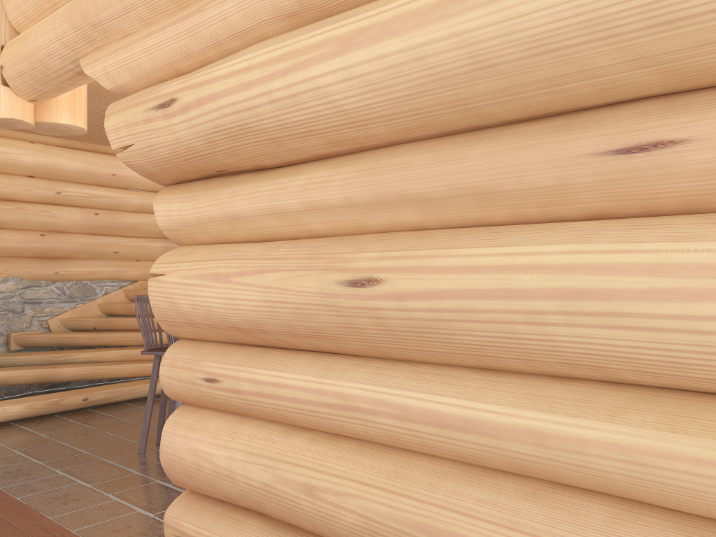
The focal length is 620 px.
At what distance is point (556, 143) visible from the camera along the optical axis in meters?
1.75

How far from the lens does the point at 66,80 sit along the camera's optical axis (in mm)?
4026

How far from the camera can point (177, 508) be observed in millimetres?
2869

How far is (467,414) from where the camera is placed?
1.83 metres

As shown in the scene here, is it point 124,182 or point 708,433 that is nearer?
point 708,433

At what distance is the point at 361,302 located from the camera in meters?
2.06

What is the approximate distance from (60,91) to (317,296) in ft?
10.2

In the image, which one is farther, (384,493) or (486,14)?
(384,493)

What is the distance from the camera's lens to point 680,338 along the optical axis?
1433mm

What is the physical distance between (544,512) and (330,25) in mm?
1737

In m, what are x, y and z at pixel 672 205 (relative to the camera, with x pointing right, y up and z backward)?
(0.82, 0.16, -1.61)

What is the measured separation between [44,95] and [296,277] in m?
3.11

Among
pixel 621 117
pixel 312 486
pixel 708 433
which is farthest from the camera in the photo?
pixel 312 486

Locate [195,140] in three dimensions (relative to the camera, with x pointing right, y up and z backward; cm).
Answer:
(-71, 56, -272)

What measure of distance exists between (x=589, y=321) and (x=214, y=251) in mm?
1695

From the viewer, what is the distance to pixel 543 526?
167 centimetres

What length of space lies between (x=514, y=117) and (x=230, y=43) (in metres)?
1.46

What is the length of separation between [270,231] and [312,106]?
1.99 feet

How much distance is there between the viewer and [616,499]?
64.8 inches

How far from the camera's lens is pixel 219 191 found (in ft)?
9.21

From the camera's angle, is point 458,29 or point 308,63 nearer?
point 458,29

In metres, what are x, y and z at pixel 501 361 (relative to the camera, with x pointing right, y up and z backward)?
(0.42, -0.27, -1.82)

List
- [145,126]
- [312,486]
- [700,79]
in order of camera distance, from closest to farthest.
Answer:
[700,79]
[312,486]
[145,126]
